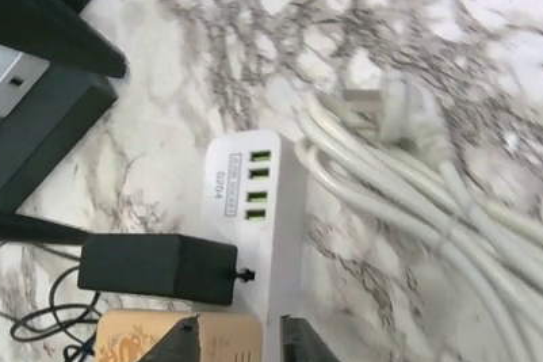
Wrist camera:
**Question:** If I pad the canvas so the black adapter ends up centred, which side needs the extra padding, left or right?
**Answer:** Left

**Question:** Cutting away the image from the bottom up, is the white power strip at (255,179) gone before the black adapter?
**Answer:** No

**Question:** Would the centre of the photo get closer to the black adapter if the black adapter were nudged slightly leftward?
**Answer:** No

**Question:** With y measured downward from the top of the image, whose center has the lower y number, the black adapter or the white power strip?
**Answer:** The white power strip

